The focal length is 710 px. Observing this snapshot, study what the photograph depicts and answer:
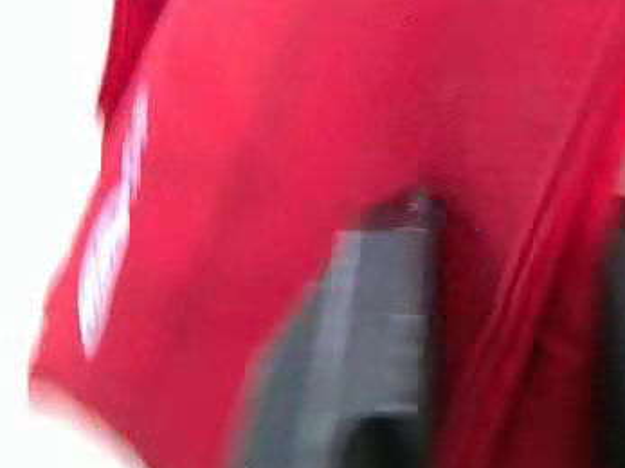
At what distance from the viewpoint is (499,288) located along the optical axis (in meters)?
0.072

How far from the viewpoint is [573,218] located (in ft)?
0.226

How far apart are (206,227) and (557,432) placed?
8.3 cm

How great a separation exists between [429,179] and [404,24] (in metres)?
0.028

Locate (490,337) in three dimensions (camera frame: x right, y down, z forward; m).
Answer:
(0.018, 0.011, 0.071)

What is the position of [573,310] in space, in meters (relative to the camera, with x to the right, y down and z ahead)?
(0.026, 0.008, 0.069)

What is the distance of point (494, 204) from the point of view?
0.077 meters

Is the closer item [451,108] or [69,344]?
[451,108]

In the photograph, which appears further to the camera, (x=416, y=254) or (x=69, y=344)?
(x=69, y=344)

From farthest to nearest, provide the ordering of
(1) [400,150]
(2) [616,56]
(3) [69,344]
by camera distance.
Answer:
1. (3) [69,344]
2. (1) [400,150]
3. (2) [616,56]

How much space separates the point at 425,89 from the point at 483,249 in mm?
30

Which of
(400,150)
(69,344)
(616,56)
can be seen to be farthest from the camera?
(69,344)

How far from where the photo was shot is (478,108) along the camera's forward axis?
8.5cm

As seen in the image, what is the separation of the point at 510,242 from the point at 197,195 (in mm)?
82

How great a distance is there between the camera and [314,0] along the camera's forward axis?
0.410ft

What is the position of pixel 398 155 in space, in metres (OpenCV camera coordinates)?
(0.012, -0.011, 0.098)

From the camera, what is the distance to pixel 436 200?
8.6 cm

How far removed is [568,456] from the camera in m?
0.071

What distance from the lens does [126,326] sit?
0.157 metres

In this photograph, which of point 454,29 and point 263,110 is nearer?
point 454,29

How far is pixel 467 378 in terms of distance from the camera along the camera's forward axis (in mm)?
72
